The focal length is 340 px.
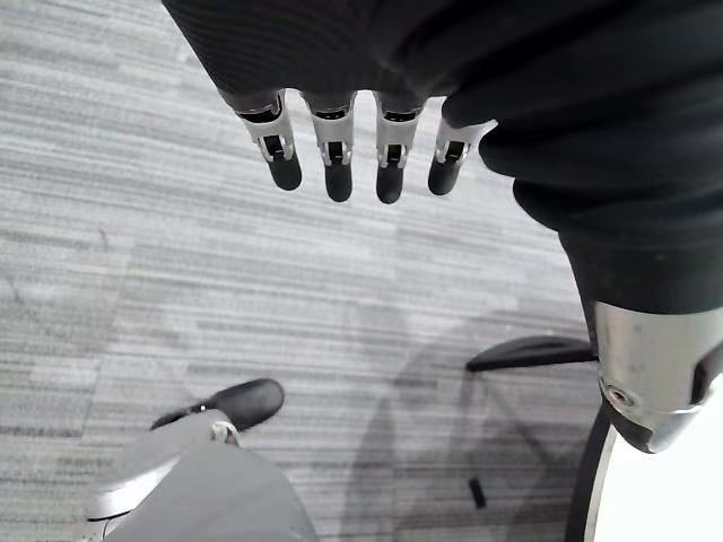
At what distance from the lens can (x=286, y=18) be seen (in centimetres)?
6.3

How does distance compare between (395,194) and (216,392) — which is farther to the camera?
(216,392)

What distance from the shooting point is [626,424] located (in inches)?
4.59

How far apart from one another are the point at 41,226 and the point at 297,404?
0.485 meters

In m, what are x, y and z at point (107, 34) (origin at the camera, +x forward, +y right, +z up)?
(0.636, -0.494, 0.464)

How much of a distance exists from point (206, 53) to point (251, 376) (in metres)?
0.538

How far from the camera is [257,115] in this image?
108 mm

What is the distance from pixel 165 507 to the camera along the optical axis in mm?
161

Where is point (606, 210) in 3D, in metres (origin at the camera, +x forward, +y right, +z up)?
(0.063, 0.044, 0.013)

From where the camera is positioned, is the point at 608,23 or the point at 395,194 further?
the point at 395,194

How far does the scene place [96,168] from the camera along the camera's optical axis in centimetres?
57.0

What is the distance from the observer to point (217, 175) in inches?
24.49

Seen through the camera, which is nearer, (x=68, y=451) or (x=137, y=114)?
(x=68, y=451)

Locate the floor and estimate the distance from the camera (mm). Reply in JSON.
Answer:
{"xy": [134, 226], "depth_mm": 563}

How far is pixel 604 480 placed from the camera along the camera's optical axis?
10.24 inches

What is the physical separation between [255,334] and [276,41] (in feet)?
1.787

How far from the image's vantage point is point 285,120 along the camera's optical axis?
0.125 metres

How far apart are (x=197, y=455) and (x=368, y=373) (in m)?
0.400
